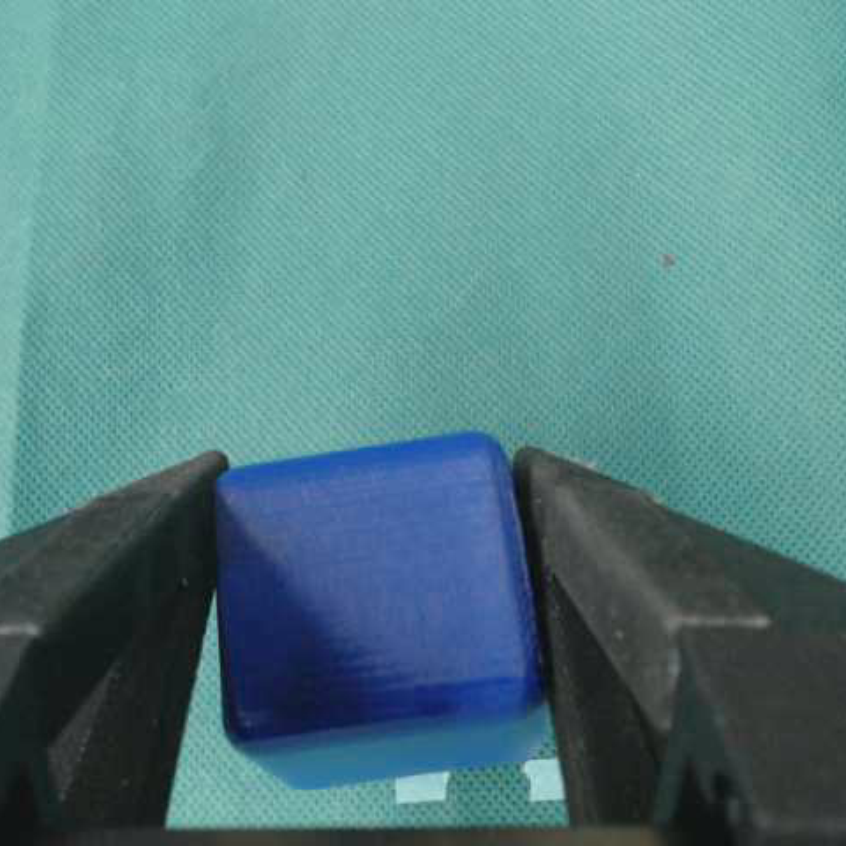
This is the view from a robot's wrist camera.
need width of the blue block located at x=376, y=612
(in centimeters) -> About 3.6 cm.
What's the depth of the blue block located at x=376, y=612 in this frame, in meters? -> About 0.133 m.
